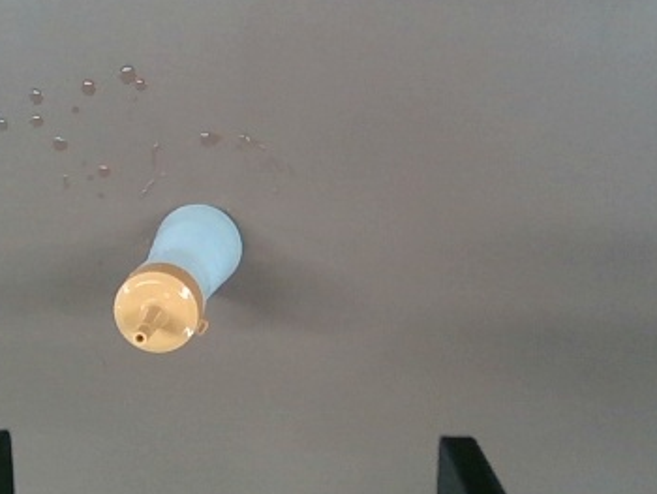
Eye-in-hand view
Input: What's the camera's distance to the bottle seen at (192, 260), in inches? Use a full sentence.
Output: From where the picture was taken, the bottle seen at (192, 260) is about 19 inches away.
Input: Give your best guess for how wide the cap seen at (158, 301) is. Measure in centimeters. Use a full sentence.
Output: The estimated width of the cap seen at (158, 301) is 6 centimeters.
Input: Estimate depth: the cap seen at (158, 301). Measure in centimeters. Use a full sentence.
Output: The distance from the camera to the cap seen at (158, 301) is 44 centimeters.
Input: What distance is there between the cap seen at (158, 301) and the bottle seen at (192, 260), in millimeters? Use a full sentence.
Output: The straight-line distance between the cap seen at (158, 301) and the bottle seen at (192, 260) is 50 millimeters.
